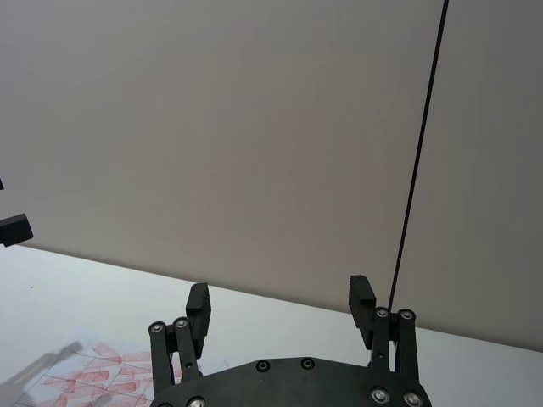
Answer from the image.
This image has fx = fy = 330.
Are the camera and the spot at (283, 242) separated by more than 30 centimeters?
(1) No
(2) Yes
2
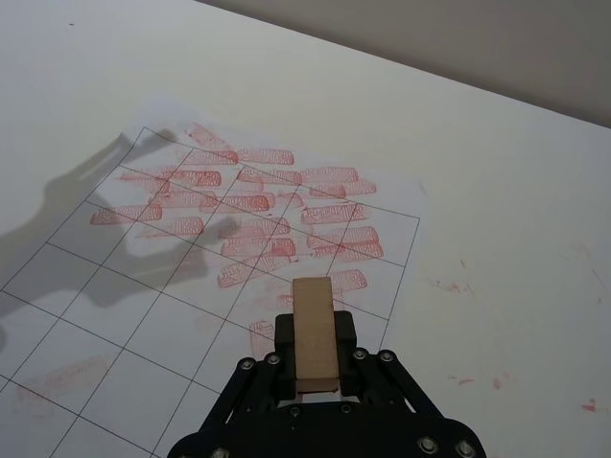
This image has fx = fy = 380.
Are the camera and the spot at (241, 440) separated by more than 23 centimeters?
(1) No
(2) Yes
1
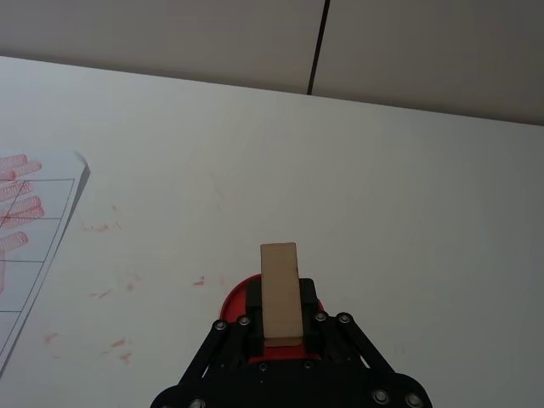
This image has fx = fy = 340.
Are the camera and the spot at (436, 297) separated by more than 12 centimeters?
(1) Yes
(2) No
1
